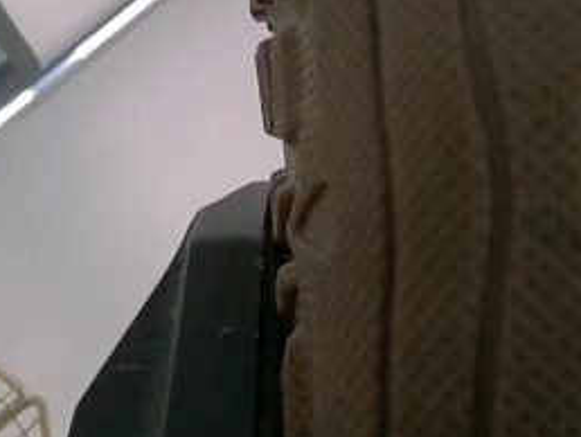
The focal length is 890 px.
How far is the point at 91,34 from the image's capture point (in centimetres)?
122.8

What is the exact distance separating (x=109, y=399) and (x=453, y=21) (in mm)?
36

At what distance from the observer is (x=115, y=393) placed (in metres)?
0.07

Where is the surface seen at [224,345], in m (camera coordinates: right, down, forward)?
(-0.005, 0.009, 0.066)

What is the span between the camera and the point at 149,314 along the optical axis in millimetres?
71

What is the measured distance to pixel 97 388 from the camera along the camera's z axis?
0.07 m

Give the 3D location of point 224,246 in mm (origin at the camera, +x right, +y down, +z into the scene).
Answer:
(-5, 2, 73)

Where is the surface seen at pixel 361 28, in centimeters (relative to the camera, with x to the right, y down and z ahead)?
(0.5, -1.3, 6.1)

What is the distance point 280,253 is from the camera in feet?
0.24

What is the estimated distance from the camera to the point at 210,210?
79mm

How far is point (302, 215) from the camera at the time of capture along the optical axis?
0.06 metres

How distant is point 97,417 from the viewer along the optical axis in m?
0.07

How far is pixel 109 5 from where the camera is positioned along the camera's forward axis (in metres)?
1.23
